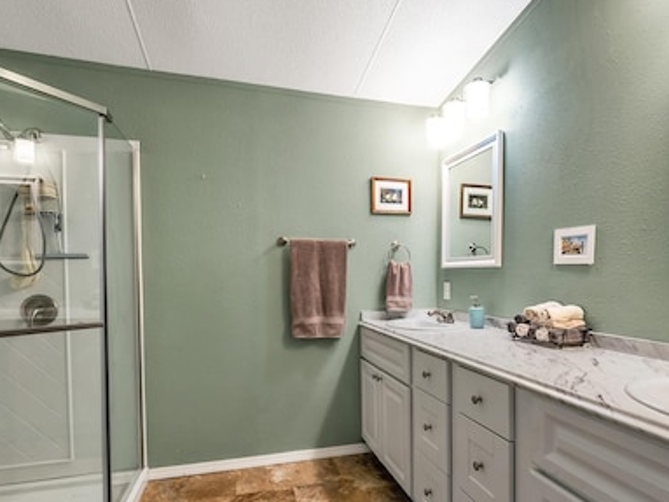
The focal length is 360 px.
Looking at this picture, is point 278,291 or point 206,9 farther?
point 278,291

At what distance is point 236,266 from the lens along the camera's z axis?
216 cm

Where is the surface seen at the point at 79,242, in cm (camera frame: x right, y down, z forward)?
(-127, -2, 192)

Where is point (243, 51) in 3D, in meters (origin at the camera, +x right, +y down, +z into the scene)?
(-0.43, -0.96, 1.96)

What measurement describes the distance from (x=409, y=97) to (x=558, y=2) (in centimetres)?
92

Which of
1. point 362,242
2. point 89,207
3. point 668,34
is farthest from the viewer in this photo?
point 362,242

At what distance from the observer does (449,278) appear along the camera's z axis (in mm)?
2201

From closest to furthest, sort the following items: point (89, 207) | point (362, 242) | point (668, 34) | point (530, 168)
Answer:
1. point (668, 34)
2. point (530, 168)
3. point (89, 207)
4. point (362, 242)

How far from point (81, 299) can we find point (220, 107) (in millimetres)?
1269

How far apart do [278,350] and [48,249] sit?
127 cm

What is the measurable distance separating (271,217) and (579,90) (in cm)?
158

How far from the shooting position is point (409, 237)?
235cm

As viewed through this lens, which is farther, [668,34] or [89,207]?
[89,207]

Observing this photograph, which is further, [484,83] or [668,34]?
[484,83]

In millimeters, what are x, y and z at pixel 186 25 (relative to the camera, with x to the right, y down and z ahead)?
(-649, -981, 1803)

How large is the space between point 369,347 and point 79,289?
1.53 meters

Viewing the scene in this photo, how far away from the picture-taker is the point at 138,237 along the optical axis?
2.06m

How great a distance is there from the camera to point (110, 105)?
212cm

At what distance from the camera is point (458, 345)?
1.33 m

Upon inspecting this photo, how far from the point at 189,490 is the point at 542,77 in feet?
8.55

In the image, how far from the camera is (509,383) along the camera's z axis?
927 mm

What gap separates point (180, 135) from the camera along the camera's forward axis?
2.16 meters

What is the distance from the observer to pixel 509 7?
1651 mm
